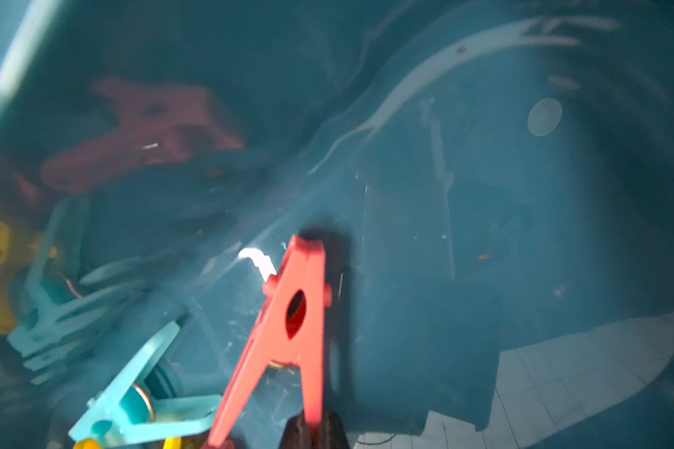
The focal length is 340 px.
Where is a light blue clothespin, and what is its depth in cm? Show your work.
Pixel: (125, 419)
Opposite edges: (117, 374), (181, 436)
Apparent span = sqrt((181 - 117)^2 + (436 - 374)^2) = 89 px
Actual span ≈ 2.7 cm
Depth = focal length * actual span / apparent span = 340 * 2.7 / 89 = 10.3 cm
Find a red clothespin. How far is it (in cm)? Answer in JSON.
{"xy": [285, 342], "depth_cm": 8.6}
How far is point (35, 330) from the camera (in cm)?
8.7
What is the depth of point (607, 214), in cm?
7.1
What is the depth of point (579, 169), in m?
0.070
